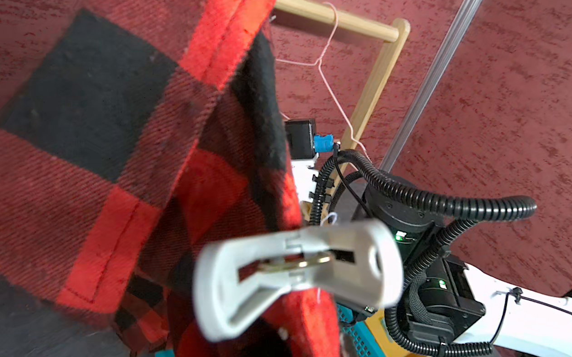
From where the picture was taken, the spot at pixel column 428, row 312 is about 27 cm away.
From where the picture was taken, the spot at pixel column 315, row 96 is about 85 cm away.
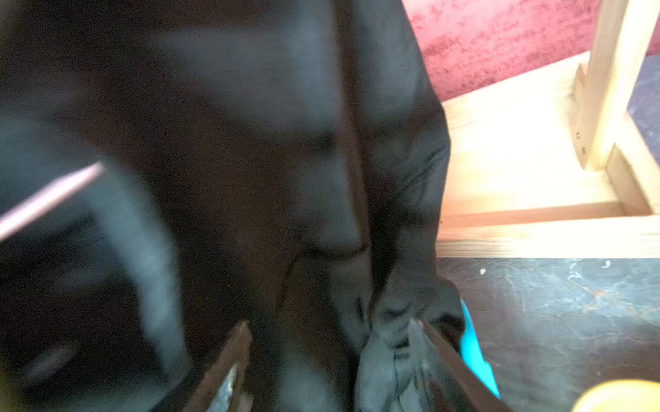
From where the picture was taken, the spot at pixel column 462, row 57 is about 36 cm away.
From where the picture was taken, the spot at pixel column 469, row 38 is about 34 cm away.
